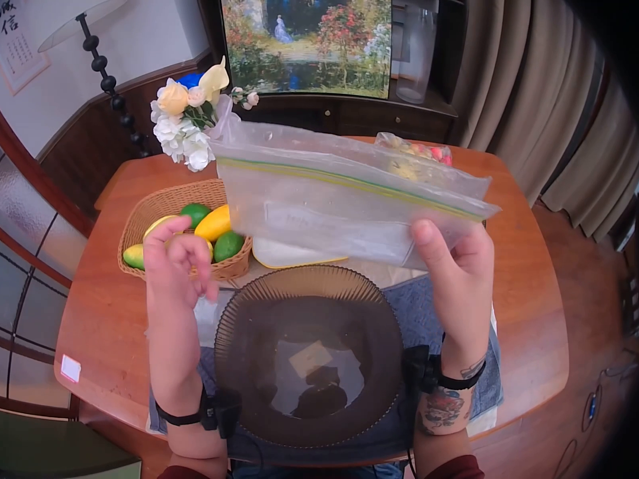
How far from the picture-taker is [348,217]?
16.1 centimetres

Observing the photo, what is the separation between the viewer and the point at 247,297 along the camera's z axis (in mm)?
351

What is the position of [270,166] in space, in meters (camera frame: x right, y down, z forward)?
(-0.028, -0.043, 0.138)

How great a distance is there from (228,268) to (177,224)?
191mm

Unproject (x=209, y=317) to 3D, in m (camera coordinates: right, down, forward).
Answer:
(-0.186, 0.135, 0.375)

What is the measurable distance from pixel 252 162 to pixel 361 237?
0.307 feet

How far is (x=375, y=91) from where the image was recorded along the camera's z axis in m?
0.743

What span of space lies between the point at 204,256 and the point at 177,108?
297 millimetres

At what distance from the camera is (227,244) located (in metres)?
0.401

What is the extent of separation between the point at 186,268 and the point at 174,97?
29.8 cm

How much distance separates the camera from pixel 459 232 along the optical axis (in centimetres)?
15.6

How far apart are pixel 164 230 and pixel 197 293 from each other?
7.1cm

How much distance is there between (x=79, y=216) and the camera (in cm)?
83.1

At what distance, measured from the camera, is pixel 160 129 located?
0.354m

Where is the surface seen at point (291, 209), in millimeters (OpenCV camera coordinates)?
(-19, -20, 166)

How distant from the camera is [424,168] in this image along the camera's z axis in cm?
12.4

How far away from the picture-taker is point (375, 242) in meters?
0.182
